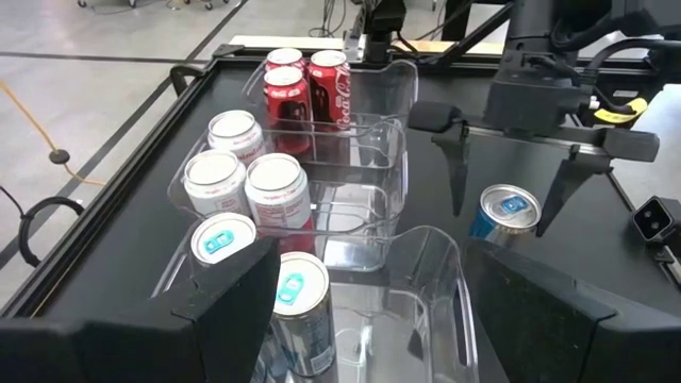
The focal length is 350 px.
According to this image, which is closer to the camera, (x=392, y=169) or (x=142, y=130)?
(x=392, y=169)

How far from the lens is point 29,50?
2932 millimetres

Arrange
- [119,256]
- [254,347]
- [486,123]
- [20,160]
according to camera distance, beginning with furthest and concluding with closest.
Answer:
[20,160]
[119,256]
[486,123]
[254,347]

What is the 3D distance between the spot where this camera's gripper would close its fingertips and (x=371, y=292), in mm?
297

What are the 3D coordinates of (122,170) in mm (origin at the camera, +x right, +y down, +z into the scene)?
(-346, -37, 537)

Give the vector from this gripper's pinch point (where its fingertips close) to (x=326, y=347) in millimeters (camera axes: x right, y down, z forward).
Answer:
(-25, 113, 187)

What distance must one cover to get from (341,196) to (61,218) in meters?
1.64

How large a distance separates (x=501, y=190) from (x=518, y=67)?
108mm

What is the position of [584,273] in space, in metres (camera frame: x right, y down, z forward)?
(0.280, 0.092, 0.396)

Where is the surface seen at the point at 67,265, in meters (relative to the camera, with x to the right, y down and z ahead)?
(-0.343, 0.088, 0.424)

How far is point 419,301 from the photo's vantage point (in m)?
0.38

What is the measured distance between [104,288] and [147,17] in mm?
3907

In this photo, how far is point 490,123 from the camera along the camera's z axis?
0.29 m

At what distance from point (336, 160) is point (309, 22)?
118.33 inches

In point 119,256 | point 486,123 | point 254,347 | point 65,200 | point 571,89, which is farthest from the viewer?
point 65,200

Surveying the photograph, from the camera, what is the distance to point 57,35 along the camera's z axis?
3.14 meters

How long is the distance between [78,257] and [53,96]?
2677mm

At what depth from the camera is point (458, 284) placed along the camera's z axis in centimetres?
29.9

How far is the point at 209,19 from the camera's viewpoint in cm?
329.7

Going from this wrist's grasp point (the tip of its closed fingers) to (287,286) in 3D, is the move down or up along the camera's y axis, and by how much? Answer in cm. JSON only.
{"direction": "down", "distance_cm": 4.7}

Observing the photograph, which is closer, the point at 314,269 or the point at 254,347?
the point at 254,347

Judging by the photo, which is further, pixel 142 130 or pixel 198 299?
pixel 142 130

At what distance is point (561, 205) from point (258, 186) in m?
0.27

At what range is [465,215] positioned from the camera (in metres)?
0.47

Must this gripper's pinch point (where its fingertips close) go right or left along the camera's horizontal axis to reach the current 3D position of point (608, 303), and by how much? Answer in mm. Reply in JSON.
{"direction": "right", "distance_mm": 39}

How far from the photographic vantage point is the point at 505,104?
276 mm

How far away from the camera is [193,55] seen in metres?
2.75
